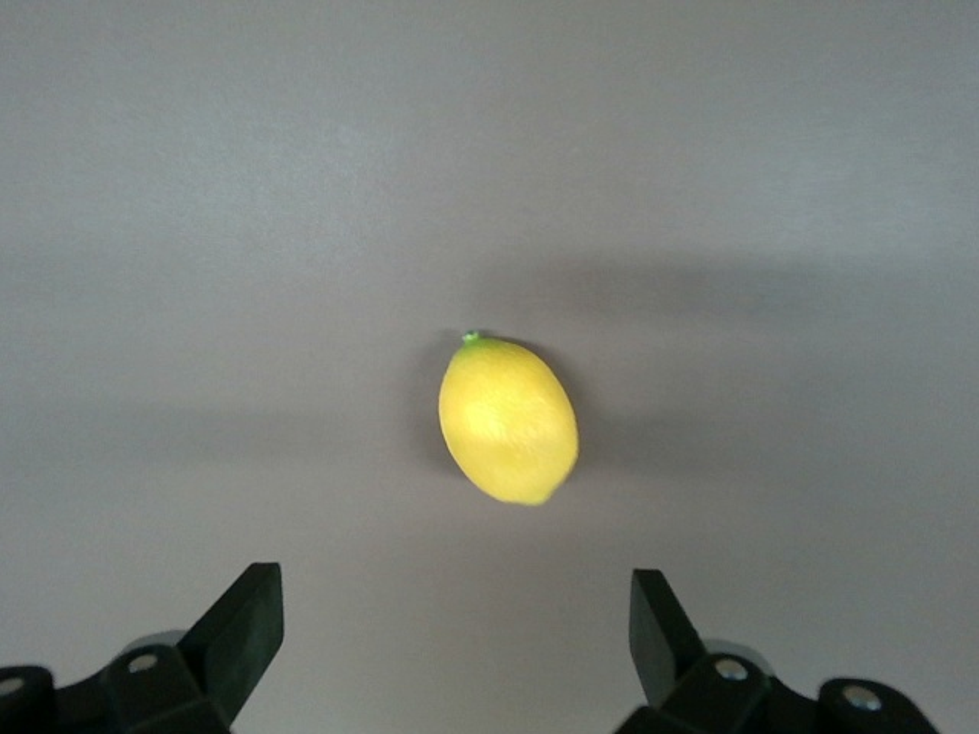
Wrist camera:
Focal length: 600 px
Input: Give me the range from the camera to the lemon at column 508, row 421. [metres]
Output: 0.288 metres.
Input: Planning a pinch grasp on the lemon at column 508, row 421: how wide is it, in metres?
Output: 0.082 metres.
